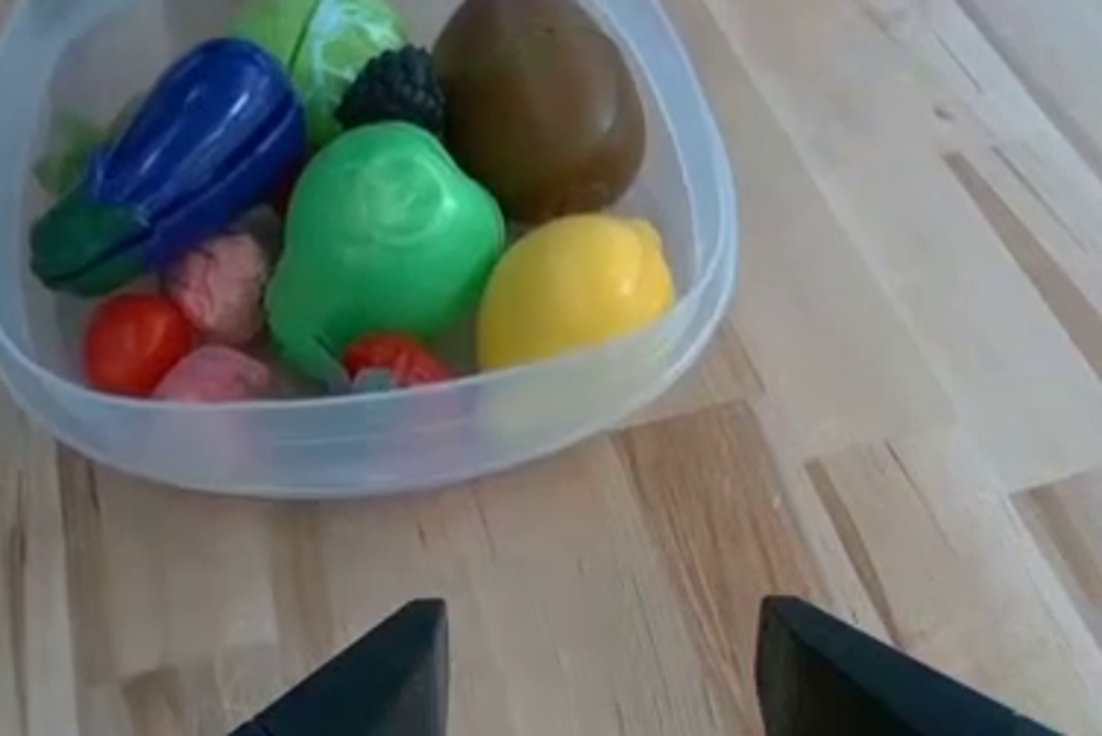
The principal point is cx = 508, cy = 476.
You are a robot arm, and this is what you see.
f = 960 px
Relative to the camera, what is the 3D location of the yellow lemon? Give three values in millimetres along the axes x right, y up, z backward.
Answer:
[10, 41, -206]
